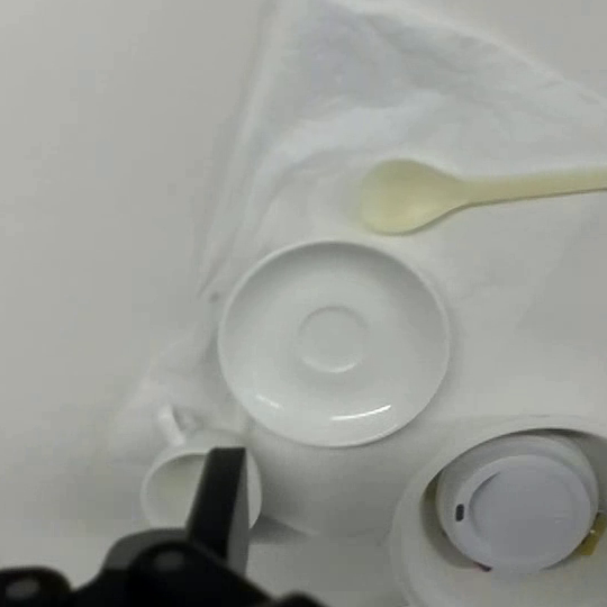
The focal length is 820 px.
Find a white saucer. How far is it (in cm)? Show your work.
Position in the image: (334, 336)
Edge pixels: (217, 343), (450, 343)
Apparent size = 450 - 217 = 233 px
Real size: about 12.2 cm
Distance = focal length * real size / apparent size = 820 * 12.2 / 233 = 42.9 cm
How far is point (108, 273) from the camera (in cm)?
42.3
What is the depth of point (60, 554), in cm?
50.8
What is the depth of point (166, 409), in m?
0.454
